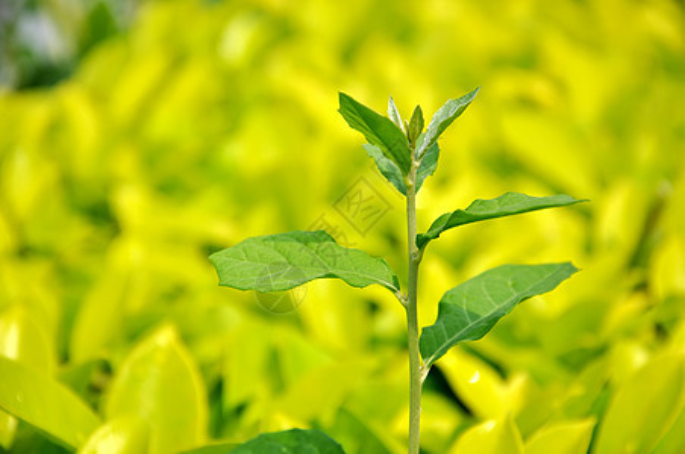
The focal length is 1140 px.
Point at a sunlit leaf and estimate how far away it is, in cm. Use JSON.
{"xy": [297, 264], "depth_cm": 30.4}
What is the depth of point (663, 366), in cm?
37.1
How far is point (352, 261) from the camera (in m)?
0.31
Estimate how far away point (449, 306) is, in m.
0.33
